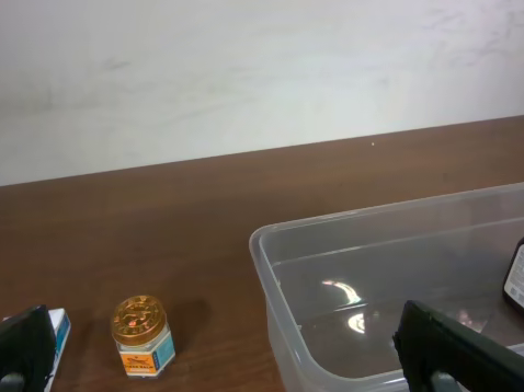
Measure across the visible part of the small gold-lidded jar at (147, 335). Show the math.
Actual size: about 3.7 cm
Edges: (116, 343), (168, 330)
Size in pixels = sqrt((168 - 116)^2 + (343 - 330)^2) = 54 px
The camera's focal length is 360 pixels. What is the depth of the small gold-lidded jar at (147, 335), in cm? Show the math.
Distance = focal length * actual size / size in pixels = 360 * 3.7 / 54 = 24.7 cm
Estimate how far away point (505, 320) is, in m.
0.290
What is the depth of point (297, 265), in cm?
27.4
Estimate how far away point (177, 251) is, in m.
0.403
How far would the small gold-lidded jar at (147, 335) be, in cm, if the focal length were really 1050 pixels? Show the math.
Distance = focal length * actual size / size in pixels = 1050 * 3.7 / 54 = 71.9 cm
